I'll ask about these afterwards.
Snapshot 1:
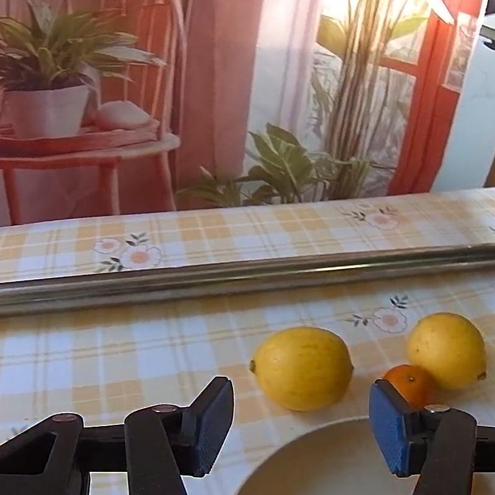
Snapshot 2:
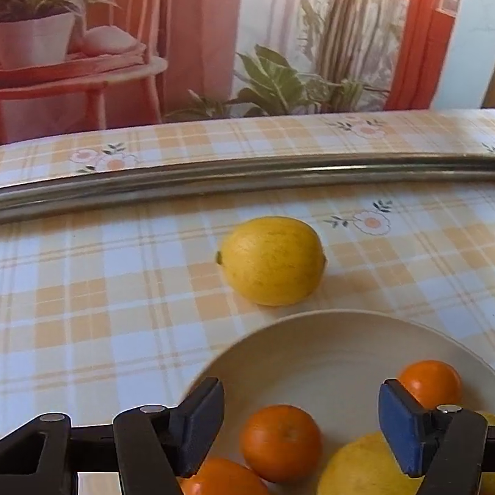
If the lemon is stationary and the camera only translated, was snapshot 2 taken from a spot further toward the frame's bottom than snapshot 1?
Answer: yes
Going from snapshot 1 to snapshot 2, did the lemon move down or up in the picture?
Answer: up
